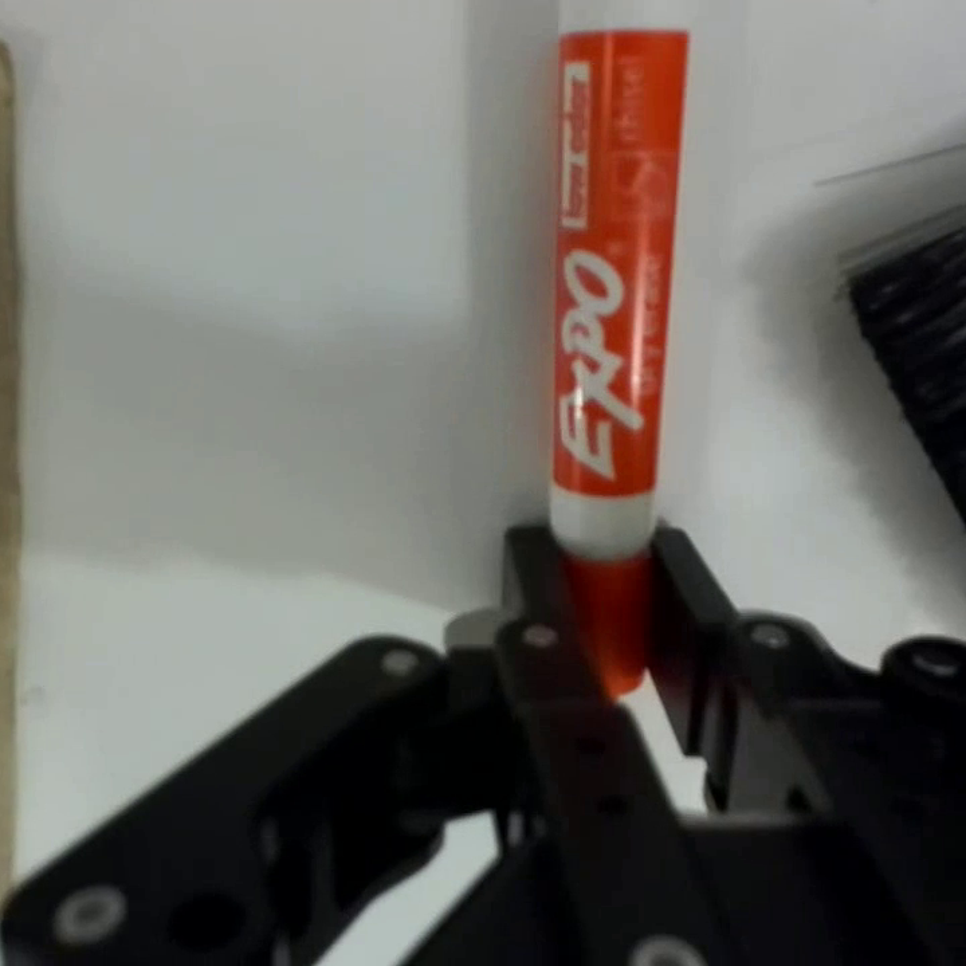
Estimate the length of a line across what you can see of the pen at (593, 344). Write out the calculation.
Real span ~ 1.6 cm
Endpoints: (554, 342), (667, 349)
Span in the image = sqrt((667 - 554)**2 + (349 - 342)**2) = 113 px
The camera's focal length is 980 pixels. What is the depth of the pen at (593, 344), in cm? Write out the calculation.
Distance = focal length * real span / span in the image = 980 * 1.6 / 113 = 13.9 cm
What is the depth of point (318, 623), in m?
0.178
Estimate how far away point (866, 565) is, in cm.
17.3
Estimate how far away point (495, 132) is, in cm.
14.6
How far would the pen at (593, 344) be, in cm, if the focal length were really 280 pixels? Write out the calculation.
Distance = focal length * real span / span in the image = 280 * 1.6 / 113 = 4.0 cm
